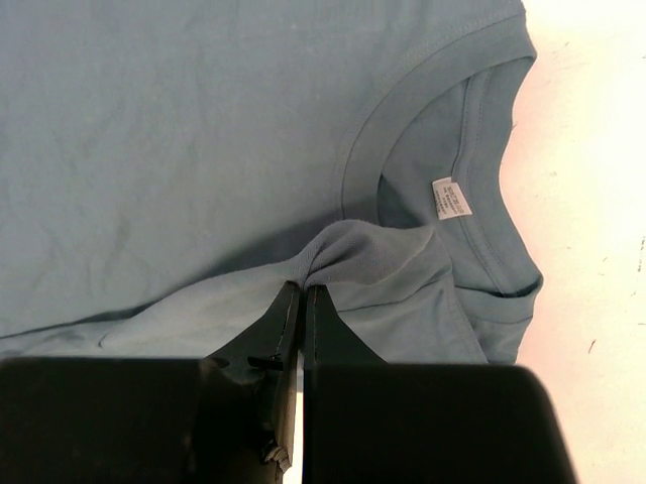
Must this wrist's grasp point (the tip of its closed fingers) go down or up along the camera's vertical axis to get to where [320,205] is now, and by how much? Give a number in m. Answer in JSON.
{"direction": "up", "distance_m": 0.044}

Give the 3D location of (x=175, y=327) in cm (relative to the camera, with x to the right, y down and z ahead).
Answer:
(-11.1, 5.9, 29.4)

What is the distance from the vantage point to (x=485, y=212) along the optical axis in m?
0.248

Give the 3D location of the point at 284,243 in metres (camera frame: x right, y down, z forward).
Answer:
(-0.026, -0.003, 0.264)

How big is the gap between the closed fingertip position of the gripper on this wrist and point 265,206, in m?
0.116

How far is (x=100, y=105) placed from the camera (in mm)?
232

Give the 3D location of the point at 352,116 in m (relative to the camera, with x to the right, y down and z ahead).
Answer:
(0.017, -0.076, 0.229)

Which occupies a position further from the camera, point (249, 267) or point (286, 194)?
point (249, 267)

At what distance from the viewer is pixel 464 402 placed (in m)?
0.031

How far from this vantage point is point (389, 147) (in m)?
0.235

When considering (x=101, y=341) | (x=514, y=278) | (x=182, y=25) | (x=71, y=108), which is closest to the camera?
(x=182, y=25)

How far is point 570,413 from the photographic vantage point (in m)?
0.315

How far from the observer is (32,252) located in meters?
0.274

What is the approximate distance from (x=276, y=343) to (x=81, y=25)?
0.227 m

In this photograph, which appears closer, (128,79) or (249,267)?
(128,79)

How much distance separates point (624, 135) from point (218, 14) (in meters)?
0.240

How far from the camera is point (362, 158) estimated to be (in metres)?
0.239

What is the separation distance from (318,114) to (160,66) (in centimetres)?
9.3

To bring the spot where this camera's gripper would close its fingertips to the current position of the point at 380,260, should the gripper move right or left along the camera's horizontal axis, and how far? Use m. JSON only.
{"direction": "right", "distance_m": 0.031}

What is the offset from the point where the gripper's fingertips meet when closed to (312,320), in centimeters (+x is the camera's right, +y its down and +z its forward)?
(0.3, 0.2, -4.6)

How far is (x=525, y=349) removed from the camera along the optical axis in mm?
291

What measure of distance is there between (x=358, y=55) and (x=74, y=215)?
209mm

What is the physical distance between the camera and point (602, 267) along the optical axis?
0.262 metres

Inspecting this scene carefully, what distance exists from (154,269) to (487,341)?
9.40 inches

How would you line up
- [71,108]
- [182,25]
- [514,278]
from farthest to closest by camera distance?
[514,278] → [71,108] → [182,25]

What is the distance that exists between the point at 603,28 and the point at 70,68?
0.294 metres

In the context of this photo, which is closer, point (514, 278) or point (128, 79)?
point (128, 79)
